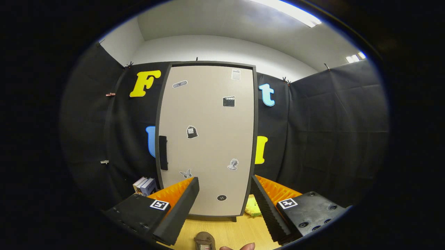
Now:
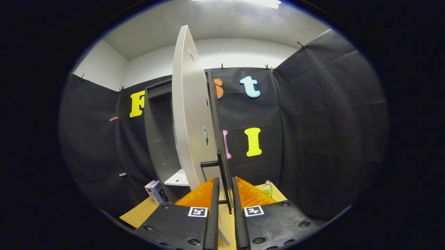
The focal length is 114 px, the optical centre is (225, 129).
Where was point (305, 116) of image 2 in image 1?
[312, 133]
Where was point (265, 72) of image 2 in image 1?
[281, 84]
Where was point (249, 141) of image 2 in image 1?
[257, 149]
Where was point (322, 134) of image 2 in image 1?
[323, 152]
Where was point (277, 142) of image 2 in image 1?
[279, 153]
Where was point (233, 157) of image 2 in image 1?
hidden
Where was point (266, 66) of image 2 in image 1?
[283, 78]
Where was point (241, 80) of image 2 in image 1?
[260, 86]
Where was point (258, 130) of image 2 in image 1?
[265, 139]
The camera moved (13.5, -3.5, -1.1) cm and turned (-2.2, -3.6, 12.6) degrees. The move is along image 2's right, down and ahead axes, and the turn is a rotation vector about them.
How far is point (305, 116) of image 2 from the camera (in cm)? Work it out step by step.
In image 1: (312, 133)
Lens distortion: too large to triangulate
Estimated depth ≈ 67.5 cm
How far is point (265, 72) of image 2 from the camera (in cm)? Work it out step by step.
In image 1: (281, 84)
Lens distortion: too large to triangulate
Estimated depth ≈ 98.0 cm
